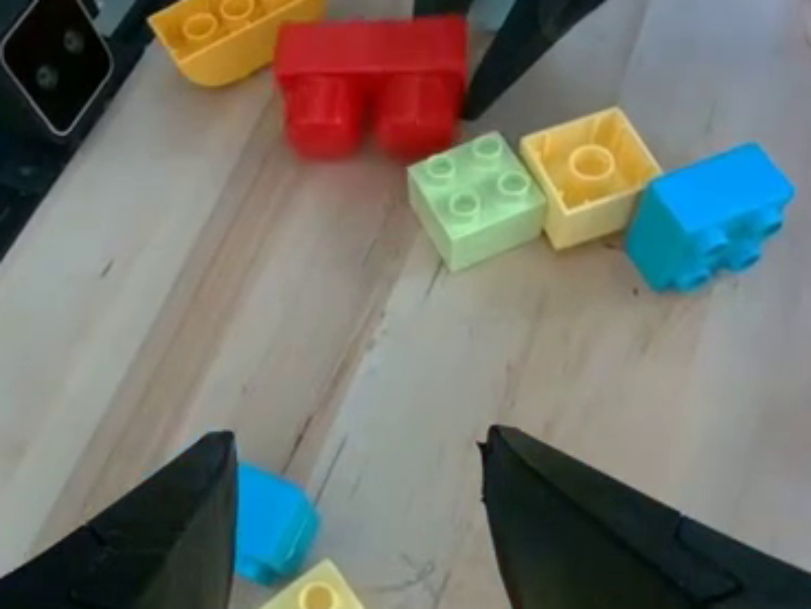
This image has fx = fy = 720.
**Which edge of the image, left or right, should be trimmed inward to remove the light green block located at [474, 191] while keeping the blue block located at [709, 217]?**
Left.

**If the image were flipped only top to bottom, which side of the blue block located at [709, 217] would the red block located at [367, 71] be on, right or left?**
Left.

